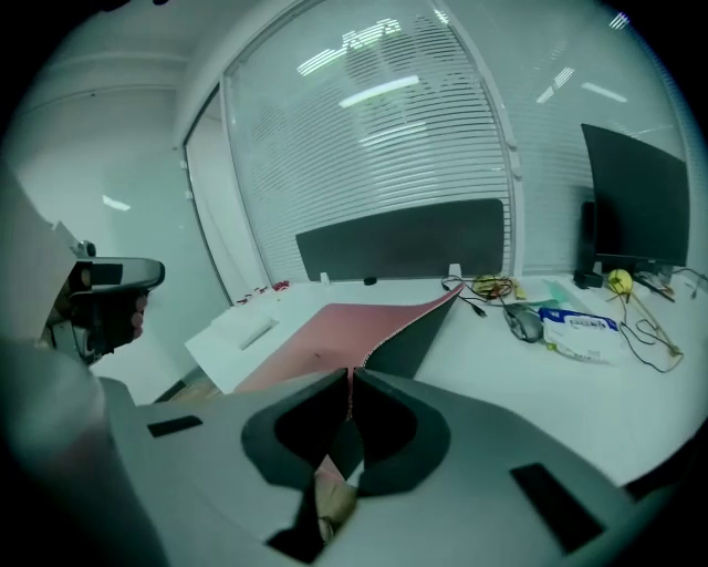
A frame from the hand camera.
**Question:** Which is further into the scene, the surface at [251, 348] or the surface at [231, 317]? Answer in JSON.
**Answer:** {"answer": "surface at [231, 317]"}

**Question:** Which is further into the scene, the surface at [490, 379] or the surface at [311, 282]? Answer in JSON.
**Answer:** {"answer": "surface at [311, 282]"}

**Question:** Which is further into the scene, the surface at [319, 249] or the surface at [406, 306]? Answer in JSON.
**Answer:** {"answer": "surface at [319, 249]"}

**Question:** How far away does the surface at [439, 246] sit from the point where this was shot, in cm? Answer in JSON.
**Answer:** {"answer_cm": 49.3}

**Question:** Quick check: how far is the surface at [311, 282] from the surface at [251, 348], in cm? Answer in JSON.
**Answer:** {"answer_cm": 45.7}

